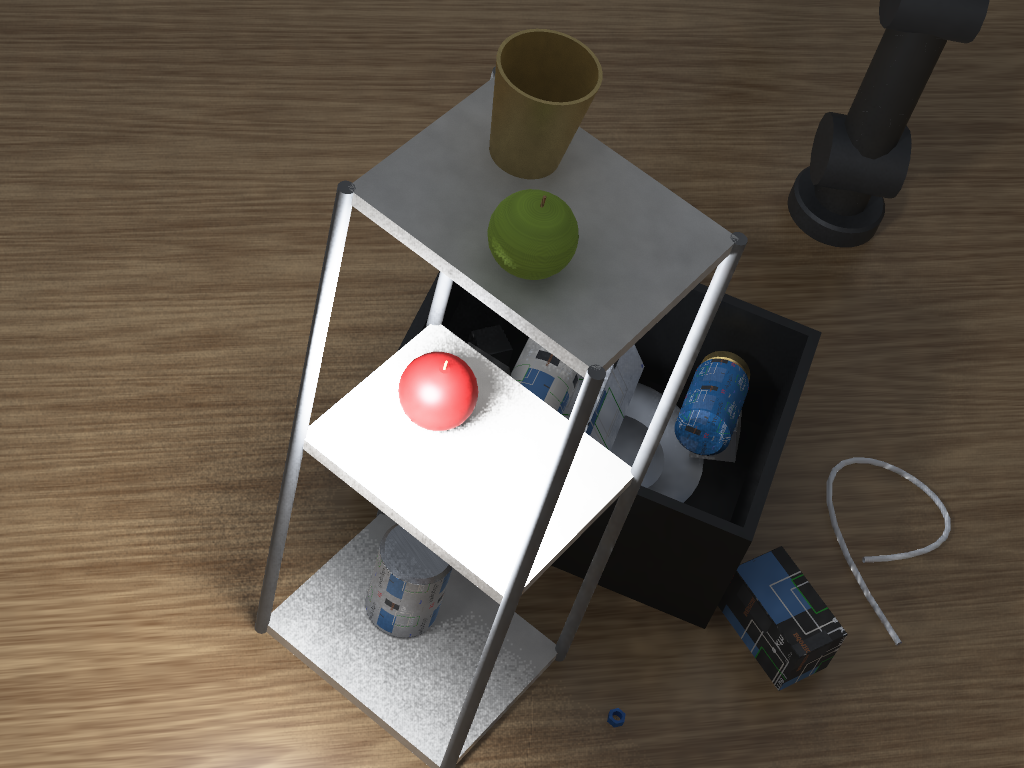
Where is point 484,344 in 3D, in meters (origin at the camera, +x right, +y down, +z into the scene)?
(-0.031, -0.044, 2.198)

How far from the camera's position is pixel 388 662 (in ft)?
6.43

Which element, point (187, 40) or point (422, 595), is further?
point (187, 40)

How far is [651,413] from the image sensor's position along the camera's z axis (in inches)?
87.41

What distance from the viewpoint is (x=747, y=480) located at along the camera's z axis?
2.15m

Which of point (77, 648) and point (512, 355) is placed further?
point (512, 355)

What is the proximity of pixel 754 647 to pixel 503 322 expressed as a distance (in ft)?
1.59

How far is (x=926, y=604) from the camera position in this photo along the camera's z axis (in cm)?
215.1

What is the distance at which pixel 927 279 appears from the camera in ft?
8.06

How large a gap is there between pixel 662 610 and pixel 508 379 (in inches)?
15.80

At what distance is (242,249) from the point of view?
89.17 inches

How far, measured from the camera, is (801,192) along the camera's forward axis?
2.46 meters

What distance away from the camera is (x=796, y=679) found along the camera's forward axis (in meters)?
2.05

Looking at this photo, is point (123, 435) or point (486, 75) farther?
point (486, 75)

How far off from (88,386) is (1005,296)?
1.13m

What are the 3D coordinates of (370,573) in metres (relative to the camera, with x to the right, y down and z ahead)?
(-0.145, 0.194, 2.018)

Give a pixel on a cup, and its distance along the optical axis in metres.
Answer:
(533, 122), 1.454 metres

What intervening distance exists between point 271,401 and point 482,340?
0.24 metres
